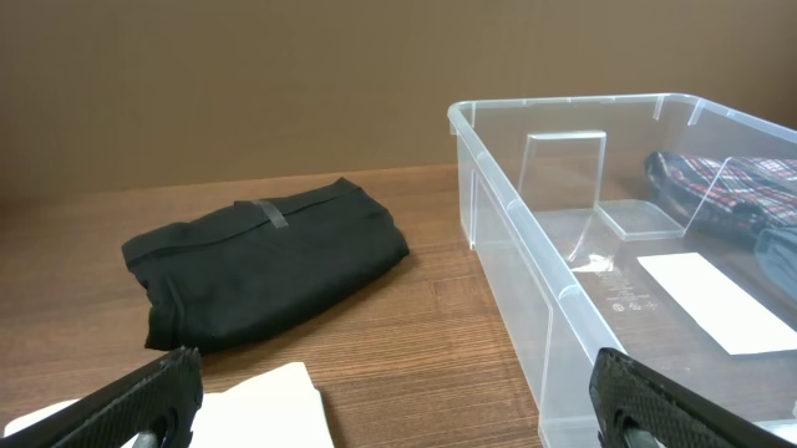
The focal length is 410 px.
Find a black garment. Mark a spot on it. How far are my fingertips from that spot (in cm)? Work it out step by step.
Where the fingertips would meet: at (396, 368), depth ≈ 9.5 cm
Black garment: at (239, 273), depth ≈ 34.5 cm
Ahead = object depth - fingertip depth = 34.5 - 9.5 = 25.0 cm
Right of the fingertips ≈ -13.6 cm
Down from the fingertips ≈ 0.7 cm
Straight-line distance = sqrt(ahead^2 + right^2 + down^2) = sqrt(25.0^2 + (-13.6)^2 + 0.7^2) = 28.5 cm
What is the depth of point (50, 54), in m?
0.490
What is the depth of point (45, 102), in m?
0.519
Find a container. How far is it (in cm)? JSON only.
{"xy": [610, 179], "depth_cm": 49.0}
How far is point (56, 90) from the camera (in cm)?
51.2
